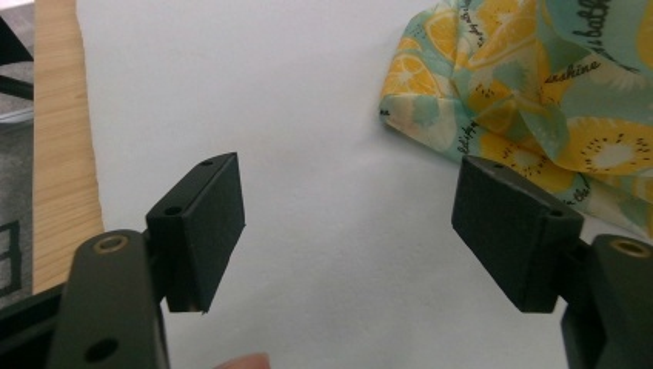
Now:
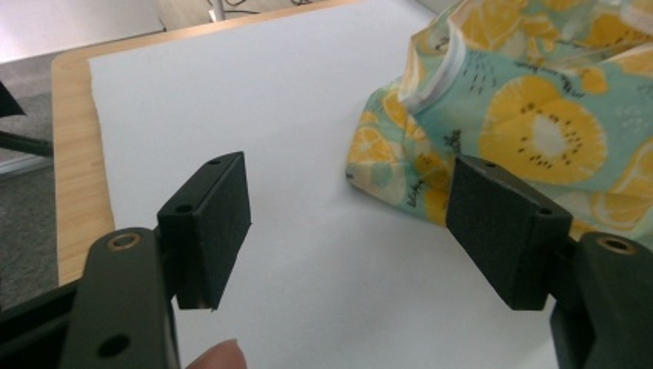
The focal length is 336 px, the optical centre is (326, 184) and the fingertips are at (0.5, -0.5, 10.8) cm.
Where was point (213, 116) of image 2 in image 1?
[218, 42]
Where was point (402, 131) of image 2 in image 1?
[450, 63]
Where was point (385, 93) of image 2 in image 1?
[430, 16]
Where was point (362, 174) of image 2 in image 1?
[402, 109]
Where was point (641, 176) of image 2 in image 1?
out of view
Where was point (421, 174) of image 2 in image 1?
[474, 114]
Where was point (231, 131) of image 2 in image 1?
[240, 59]
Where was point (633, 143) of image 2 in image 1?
out of view
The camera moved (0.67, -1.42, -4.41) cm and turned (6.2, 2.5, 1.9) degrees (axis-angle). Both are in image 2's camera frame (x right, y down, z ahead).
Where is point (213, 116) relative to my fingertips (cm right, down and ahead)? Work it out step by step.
Same point in image 1: (218, 42)
Lens distortion: small
Without the rotation = (218, 42) rotated by (-6.2, -2.5, -1.9) degrees = (202, 85)
Shift in y = 85 − 116 = -31 px
Pixels from centre = 85 − 184 = -99 px
Depth = (focal length × move down − pixels from centre × move ahead) ÷ shift = (336 × (-1.42) − (-99) × (-4.41)) ÷ (-31) = (-477.12 − 436.59) ÷ (-31) = -913.71 ÷ (-31) = 29.5 cm
Right of the camera ≈ -10.0 cm
Down from the camera ≈ -6.1 cm
Offset = (right, down, depth) − fingertips = (-10.0, -6.1, 29.5) − (0.5, -0.5, 10.8) = (-10.5, -5.6, 18.7) cm
If I closed now, would that point be between the fingertips? no
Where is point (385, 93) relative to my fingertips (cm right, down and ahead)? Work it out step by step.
Same point in image 1: (430, 16)
Lens distortion: small
Without the rotation = (430, 16) rotated by (-6.2, -2.5, -1.9) degrees = (405, 58)
Shift in y = 58 − 93 = -35 px
Pixels from centre = 58 − 184 = -126 px
Depth = (focal length × move down − pixels from centre × move ahead) ÷ shift = (336 × (-1.42) − (-126) × (-4.41)) ÷ (-35) = (-477.12 − 555.66) ÷ (-35) = -1032.78 ÷ (-35) = 29.5 cm
Right of the camera = (x − centre x) × depth ÷ focal length = (385 − 326) × 29.5 ÷ 336 = 5.2 cm
Down from the camera = (y − centre y) × depth ÷ focal length = (93 − 184) × 29.5 ÷ 336 = -8.0 cm
Offset = (right, down, depth) − fingertips = (5.2, -8.0, 29.5) − (0.5, -0.5, 10.8) = (4.7, -7.5, 18.7) cm
If I closed now, would that point be between the fingertips? no
